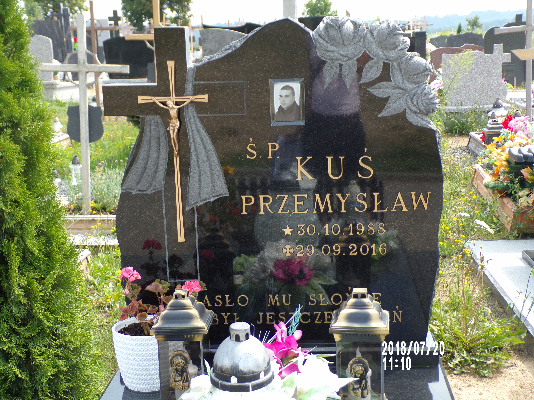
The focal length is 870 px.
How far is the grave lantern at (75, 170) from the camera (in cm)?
636.5
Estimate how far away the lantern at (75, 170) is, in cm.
636.5
